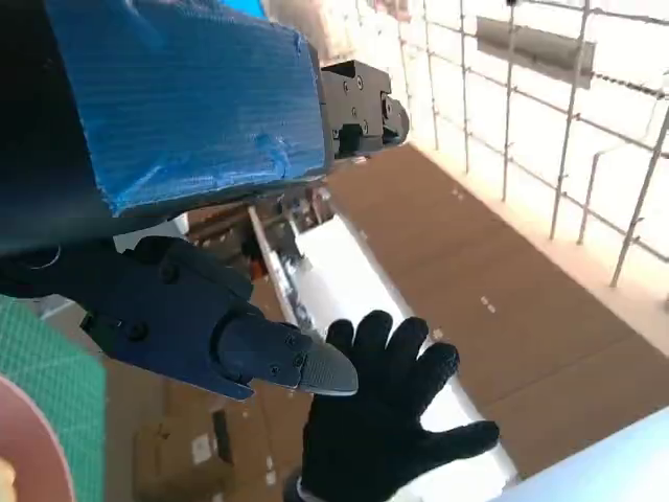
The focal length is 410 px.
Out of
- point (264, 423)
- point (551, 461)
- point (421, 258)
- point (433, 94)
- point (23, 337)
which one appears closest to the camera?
point (23, 337)

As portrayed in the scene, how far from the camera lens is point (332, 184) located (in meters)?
3.340

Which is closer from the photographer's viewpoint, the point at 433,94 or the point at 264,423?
the point at 264,423

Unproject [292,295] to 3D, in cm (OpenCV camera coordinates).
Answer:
(-28.5, 29.1, 286.3)

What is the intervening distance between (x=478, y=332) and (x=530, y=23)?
196.8 cm

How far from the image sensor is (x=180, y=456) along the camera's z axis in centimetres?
198.5

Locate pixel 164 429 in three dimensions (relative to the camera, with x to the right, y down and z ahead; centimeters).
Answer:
(-86.9, 90.6, 209.8)

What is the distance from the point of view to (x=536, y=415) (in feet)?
5.729

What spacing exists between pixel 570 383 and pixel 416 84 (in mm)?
3181

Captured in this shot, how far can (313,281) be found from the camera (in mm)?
2919

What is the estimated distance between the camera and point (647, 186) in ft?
7.318

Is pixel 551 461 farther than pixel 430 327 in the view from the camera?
No

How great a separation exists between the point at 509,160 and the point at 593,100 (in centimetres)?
86.0

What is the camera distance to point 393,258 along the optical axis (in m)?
2.621

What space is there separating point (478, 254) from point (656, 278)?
1.051 meters

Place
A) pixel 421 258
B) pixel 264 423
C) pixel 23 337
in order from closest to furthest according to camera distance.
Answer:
1. pixel 23 337
2. pixel 264 423
3. pixel 421 258

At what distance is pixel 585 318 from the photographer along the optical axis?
2000 millimetres

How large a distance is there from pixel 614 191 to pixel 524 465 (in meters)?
1.772

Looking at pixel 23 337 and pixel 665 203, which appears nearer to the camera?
pixel 23 337

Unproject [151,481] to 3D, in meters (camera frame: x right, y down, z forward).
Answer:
(-0.863, 1.081, 1.924)

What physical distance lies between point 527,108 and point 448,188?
78.6 centimetres

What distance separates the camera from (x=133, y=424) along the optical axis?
2004mm

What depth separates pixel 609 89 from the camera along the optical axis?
2.257 m
